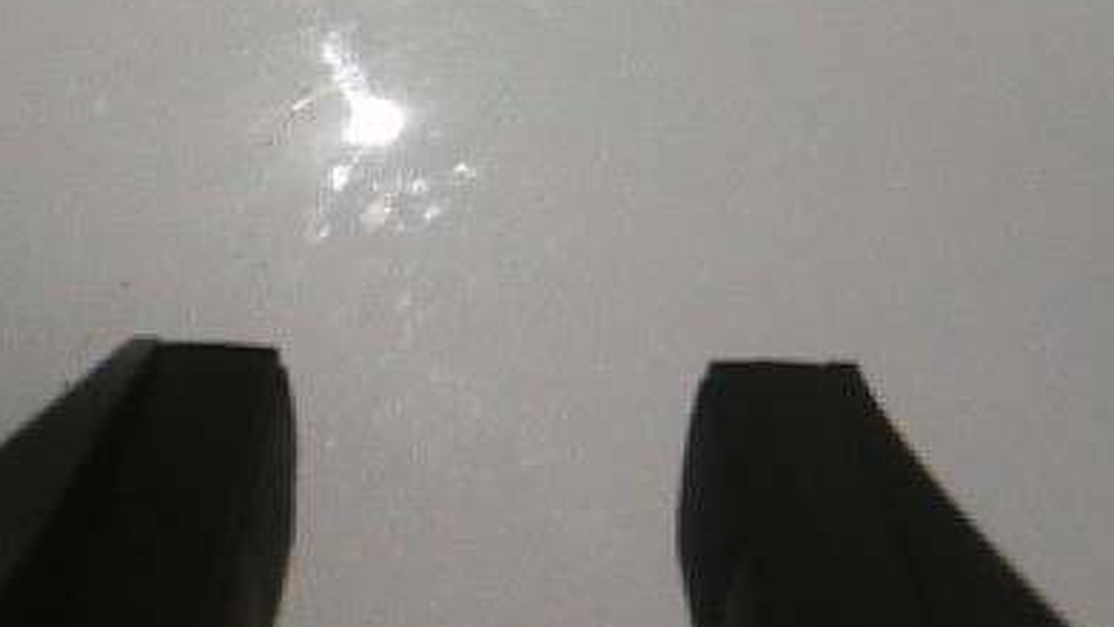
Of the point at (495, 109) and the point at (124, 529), the point at (124, 529) is higher.
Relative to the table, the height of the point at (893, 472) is 23 centimetres.
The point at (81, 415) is 24 centimetres above the table.
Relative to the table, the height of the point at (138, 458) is 24 centimetres.
